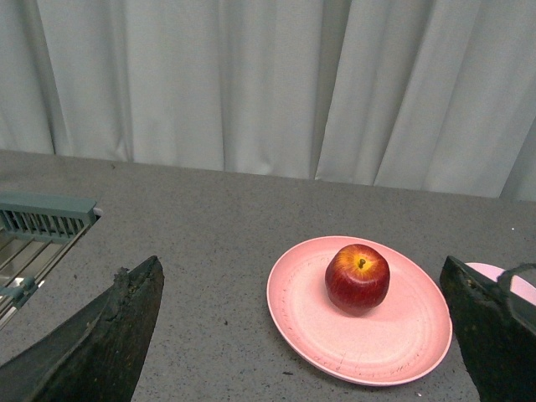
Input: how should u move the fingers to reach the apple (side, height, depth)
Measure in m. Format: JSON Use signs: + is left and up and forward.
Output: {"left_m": -0.097, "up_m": -0.198, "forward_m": 0.221}
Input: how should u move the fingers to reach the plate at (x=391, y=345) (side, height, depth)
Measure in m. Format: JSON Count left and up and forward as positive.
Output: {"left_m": -0.138, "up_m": -0.274, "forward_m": 0.180}
